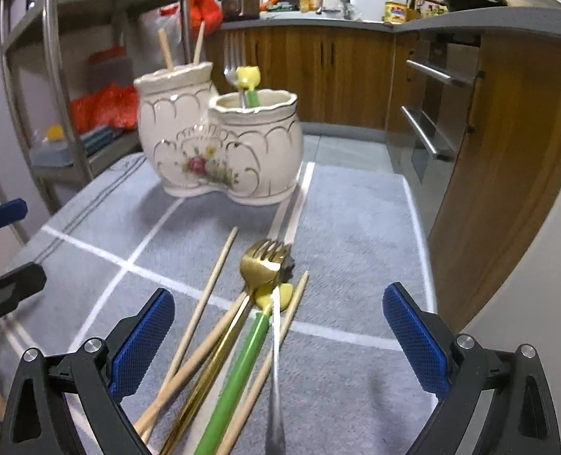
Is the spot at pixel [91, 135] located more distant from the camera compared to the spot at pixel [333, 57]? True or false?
False
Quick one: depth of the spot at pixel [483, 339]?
20.7 centimetres
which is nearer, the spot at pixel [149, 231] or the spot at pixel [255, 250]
The spot at pixel [255, 250]
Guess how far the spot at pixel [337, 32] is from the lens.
116.3 centimetres
